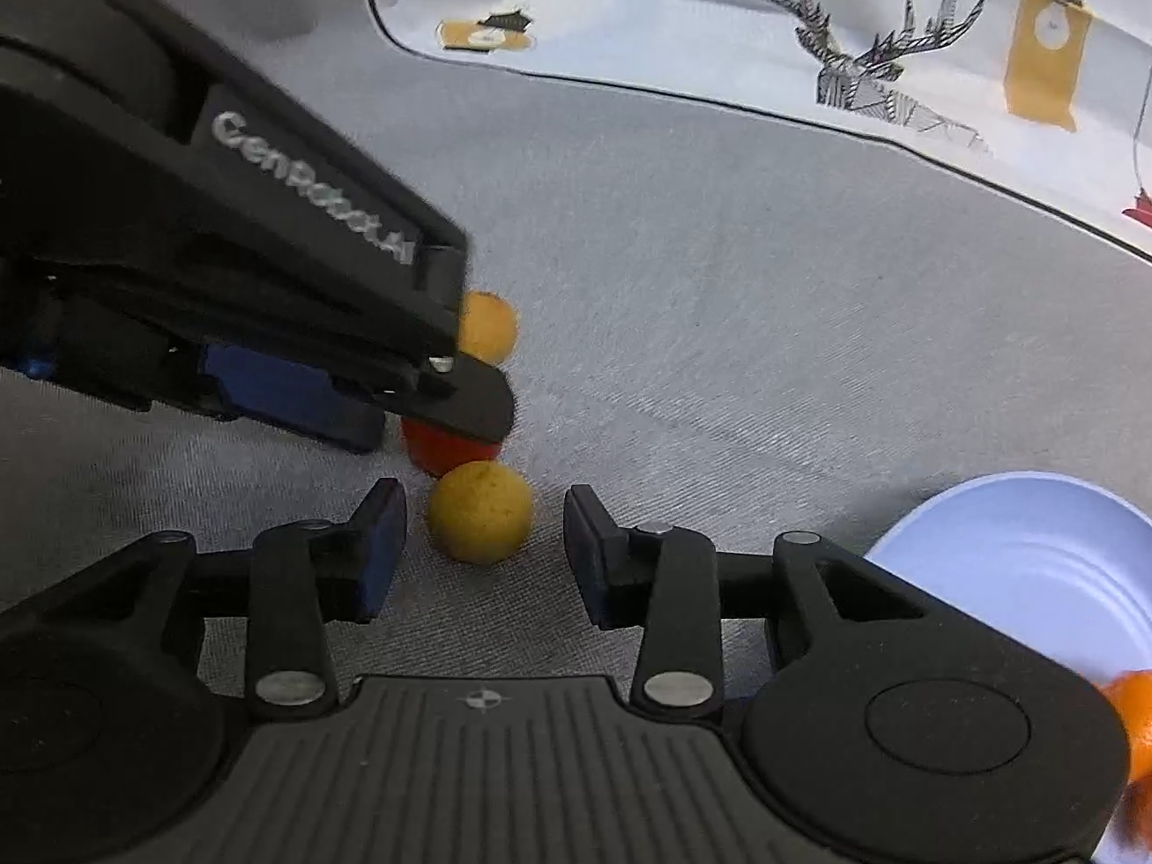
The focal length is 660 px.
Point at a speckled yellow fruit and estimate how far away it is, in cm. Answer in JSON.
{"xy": [479, 505], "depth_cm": 15.7}
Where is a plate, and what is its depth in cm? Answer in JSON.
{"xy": [1032, 569], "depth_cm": 14.4}
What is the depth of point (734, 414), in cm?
20.0
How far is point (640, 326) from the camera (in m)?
0.23
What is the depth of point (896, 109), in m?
0.33
